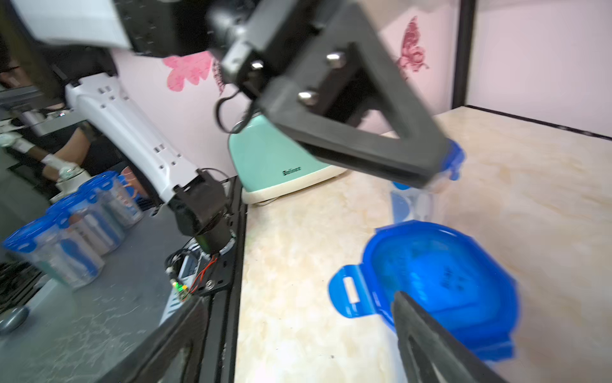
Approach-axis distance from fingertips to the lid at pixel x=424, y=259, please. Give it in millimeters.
About 51 mm.
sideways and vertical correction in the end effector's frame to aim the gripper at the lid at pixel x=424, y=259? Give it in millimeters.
Right 88 mm / down 24 mm.
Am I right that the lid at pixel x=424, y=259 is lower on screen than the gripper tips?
No.
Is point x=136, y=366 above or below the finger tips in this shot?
Below.
